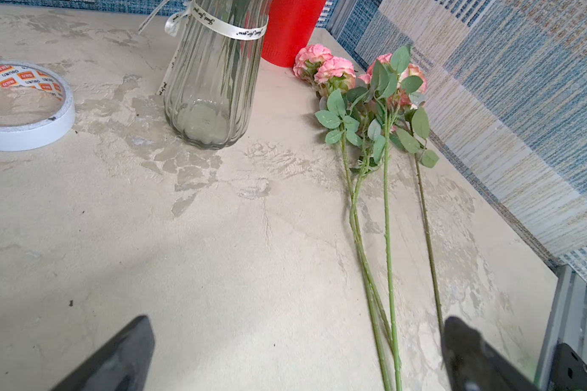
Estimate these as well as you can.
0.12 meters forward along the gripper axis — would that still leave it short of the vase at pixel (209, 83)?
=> Yes
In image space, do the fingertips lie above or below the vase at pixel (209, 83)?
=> Below
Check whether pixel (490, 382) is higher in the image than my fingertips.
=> No
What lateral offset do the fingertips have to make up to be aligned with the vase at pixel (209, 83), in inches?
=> Left 4 inches
